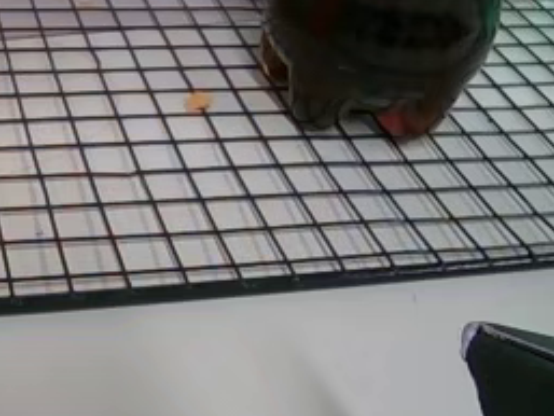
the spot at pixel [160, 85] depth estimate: 26.6 cm
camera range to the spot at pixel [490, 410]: 10.5 cm
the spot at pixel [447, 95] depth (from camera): 24.9 cm
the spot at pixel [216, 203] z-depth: 22.5 cm
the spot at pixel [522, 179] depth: 26.9 cm
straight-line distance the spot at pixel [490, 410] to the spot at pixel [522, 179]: 17.4 cm
